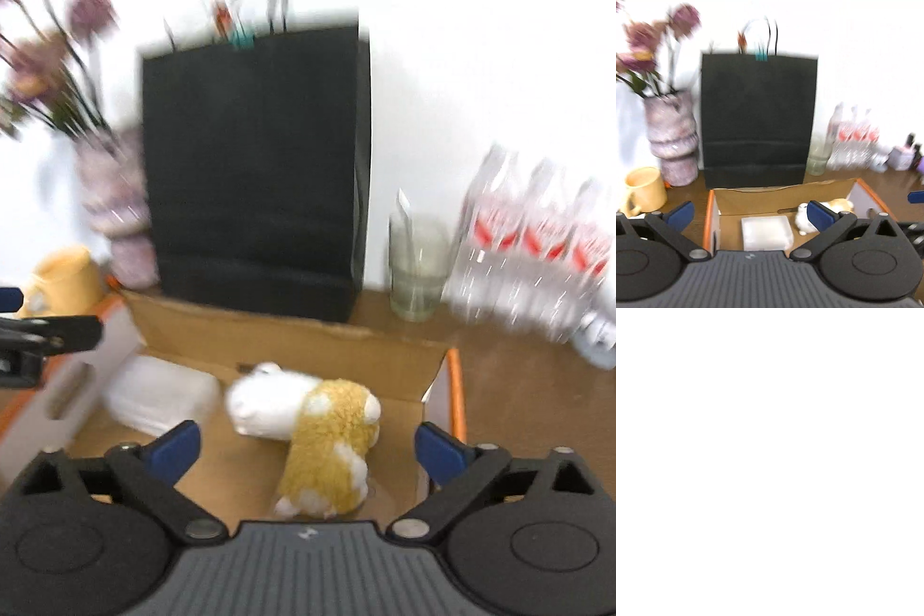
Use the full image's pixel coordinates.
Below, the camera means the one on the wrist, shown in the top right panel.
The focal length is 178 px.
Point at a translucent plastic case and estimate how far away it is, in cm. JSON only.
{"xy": [767, 233], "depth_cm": 27.1}
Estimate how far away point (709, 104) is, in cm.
36.8
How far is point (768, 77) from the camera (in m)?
0.35
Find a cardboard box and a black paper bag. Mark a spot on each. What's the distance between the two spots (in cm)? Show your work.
Cardboard box: pixel (775, 196), depth ≈ 36.1 cm
Black paper bag: pixel (759, 118), depth ≈ 39.2 cm
Gap across the image ≈ 17.2 cm
Depth gap = 39.2 - 36.1 = 3.1 cm
Straight-line distance = sqrt(gap across the image^2 + depth gap^2) = sqrt(17.2^2 + 3.1^2) = 17.5 cm
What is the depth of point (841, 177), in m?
0.48
